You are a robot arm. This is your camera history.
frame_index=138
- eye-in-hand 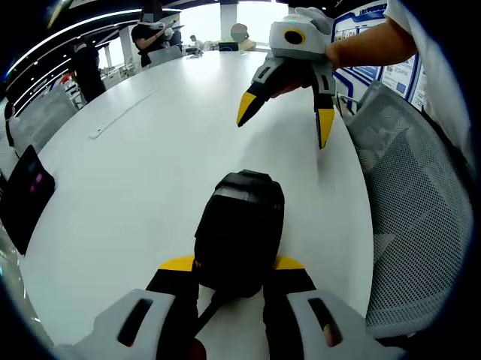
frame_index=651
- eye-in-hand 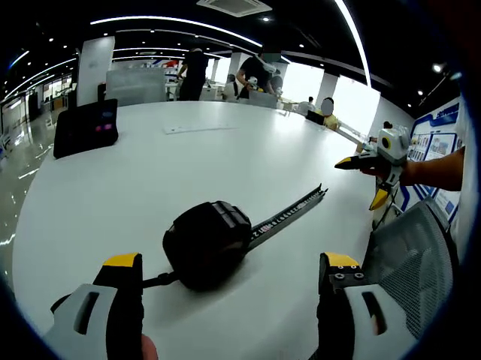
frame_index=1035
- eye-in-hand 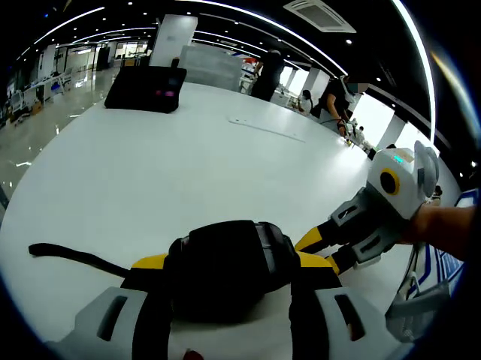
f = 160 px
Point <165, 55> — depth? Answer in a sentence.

The distance between the lens and point <165, 55> is 288.6 centimeters.

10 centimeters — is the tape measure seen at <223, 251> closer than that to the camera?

Yes

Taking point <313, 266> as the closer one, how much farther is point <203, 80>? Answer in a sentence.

The range offset of point <203, 80> beyond point <313, 266> is 78.2 centimeters.

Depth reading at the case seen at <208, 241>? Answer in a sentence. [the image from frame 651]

From where the picture was taken, the case seen at <208, 241> is about 11.2 centimeters away.

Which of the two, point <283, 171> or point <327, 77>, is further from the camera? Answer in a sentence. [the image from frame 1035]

As for point <283, 171> and point <327, 77>, the farther away is point <327, 77>.

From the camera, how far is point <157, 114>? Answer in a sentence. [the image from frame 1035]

The estimated depth of point <157, 114> from the camera is 35.4 centimeters.

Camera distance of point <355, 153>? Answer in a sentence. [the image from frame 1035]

Point <355, 153> sits 95.7 centimeters from the camera.

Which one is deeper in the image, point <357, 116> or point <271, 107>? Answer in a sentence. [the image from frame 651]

Of the pair point <271, 107> and point <357, 116>, the one farther out is point <357, 116>.

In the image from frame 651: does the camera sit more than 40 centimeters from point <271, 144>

Yes

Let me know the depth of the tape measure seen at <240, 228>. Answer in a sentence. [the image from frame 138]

From where the picture was taken, the tape measure seen at <240, 228> is about 7.7 centimeters away.

